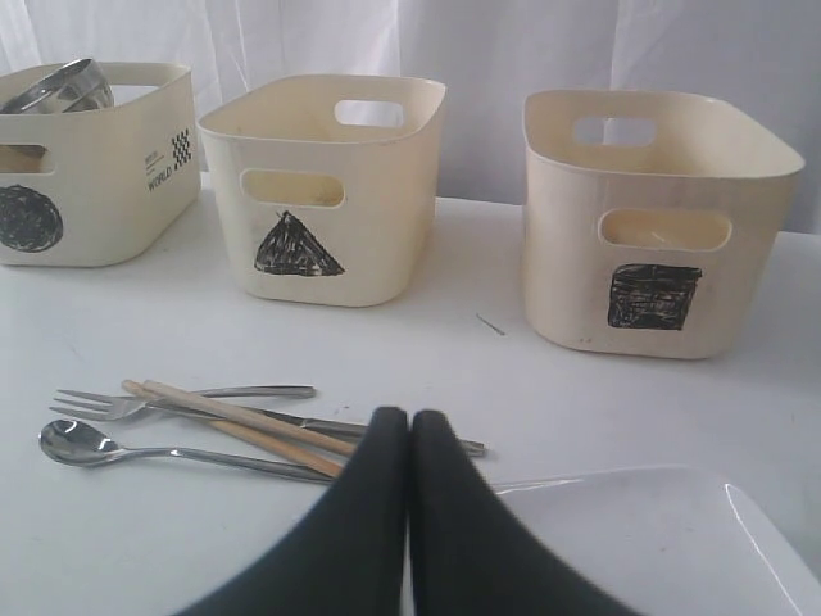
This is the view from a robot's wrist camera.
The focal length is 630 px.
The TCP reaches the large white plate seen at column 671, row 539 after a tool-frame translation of thirteen centimetres to the right, sixteen centimetres down and fifteen centimetres forward.
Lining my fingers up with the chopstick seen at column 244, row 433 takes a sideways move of ten centimetres to the left.
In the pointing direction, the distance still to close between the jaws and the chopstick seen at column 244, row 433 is twenty-three centimetres.
